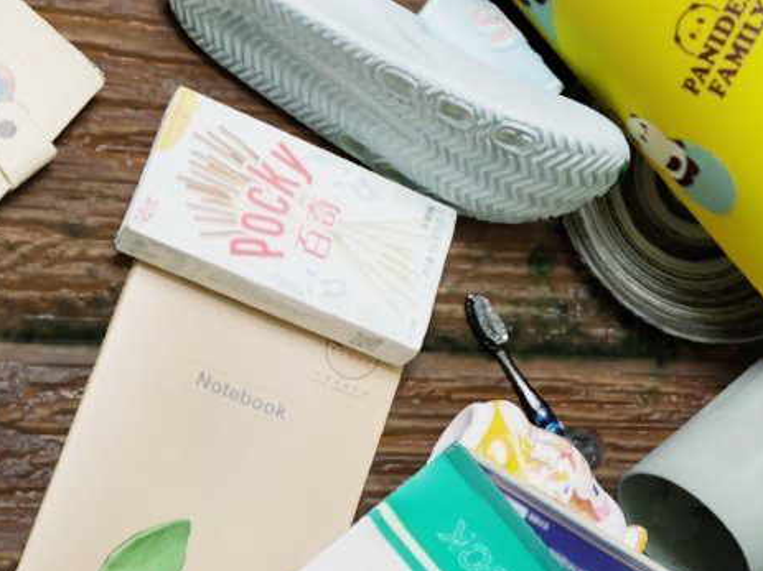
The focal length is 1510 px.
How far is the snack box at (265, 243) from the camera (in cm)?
74.6
